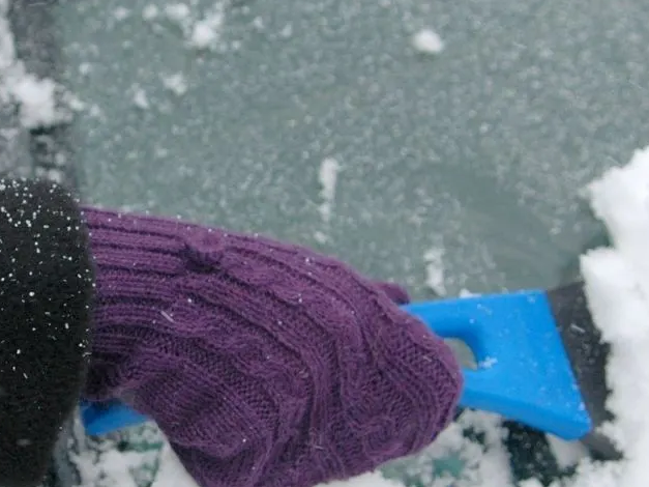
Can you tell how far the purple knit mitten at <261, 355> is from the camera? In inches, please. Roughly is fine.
about 26 inches
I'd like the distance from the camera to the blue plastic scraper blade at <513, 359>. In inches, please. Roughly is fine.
about 28 inches
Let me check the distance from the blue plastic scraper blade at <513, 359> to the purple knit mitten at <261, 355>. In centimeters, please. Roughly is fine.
about 13 centimeters
